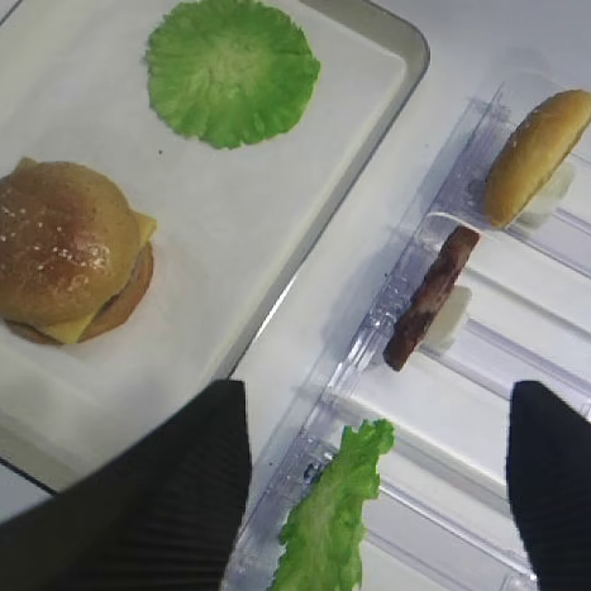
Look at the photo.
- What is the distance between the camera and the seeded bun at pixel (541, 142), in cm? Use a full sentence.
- The seeded bun at pixel (541, 142) is at a depth of 33 cm.
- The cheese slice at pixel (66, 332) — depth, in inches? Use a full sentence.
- The cheese slice at pixel (66, 332) sits 13 in from the camera.
